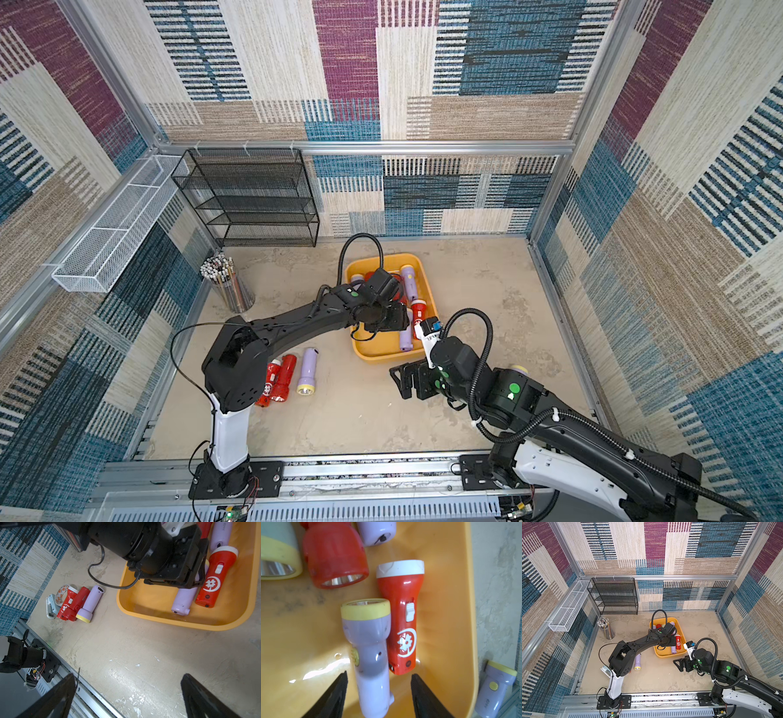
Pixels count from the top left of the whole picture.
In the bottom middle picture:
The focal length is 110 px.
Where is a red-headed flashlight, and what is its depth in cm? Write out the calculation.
Position in the image: (333, 555)
Edge pixels: (305, 558), (363, 546)
Apparent span = sqrt((363 - 305)^2 + (558 - 546)^2) = 59 px
True span ≈ 4.3 cm
Distance from the camera = focal length * true span / apparent span = 110 * 4.3 / 59 = 8.0 cm
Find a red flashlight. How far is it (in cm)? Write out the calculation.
Position in the image: (403, 627)
Edge pixels: (400, 560), (400, 674)
Apparent span = 674 - 560 = 114 px
True span ≈ 11.3 cm
Distance from the camera = focal length * true span / apparent span = 110 * 11.3 / 114 = 10.9 cm
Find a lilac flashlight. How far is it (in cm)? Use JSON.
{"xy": [369, 651], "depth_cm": 9.7}
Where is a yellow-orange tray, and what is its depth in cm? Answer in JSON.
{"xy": [449, 607], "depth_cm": 10.8}
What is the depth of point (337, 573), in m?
0.076
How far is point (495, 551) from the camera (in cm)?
20.6
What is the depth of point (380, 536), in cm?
10.2
